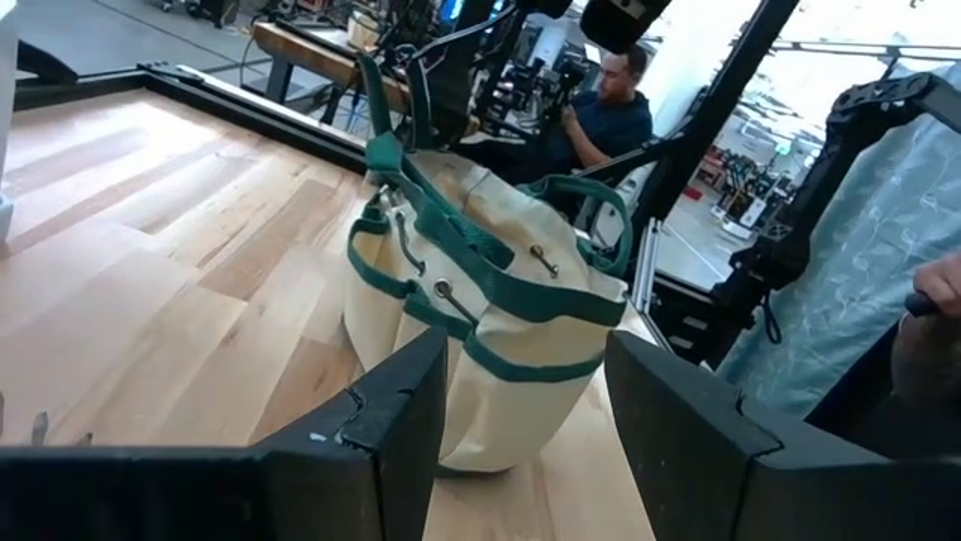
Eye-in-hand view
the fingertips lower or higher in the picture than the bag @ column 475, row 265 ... lower
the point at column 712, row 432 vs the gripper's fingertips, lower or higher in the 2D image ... lower
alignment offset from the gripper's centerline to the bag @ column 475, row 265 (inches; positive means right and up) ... -1, -1
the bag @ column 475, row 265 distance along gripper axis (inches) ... 5
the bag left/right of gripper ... left
